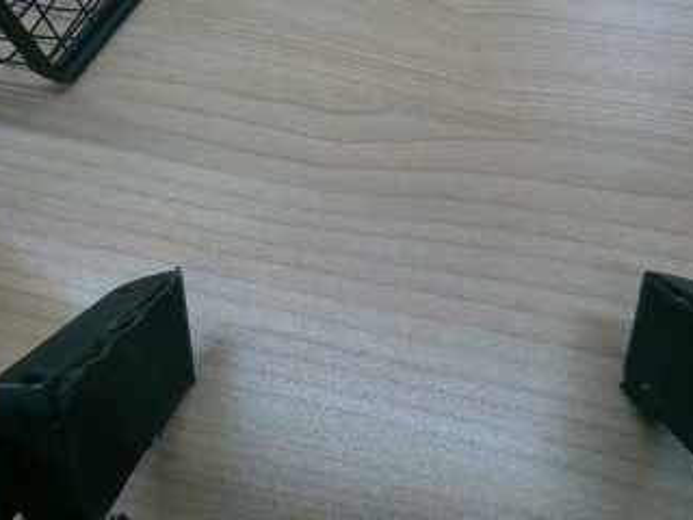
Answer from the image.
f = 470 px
the depth at the spot at <204, 458>? Use inches.
4 inches
Can you estimate how far the spot at <507, 107> is from the spot at <204, 458>? Use inches.
5 inches
Find the distance between the spot at <635, 135> and the camera. Use inches.
5 inches
From the spot at <297, 297>, how far is the spot at <529, 289>? Use inches.
2 inches
How far does the spot at <507, 107> lie from the point of view of this shot? Use inches.
5 inches
Depth estimate for the spot at <529, 289>, please. Use inches.
4 inches
Compute the depth of the spot at <273, 375> in camera coordinates. Use inches.
4 inches
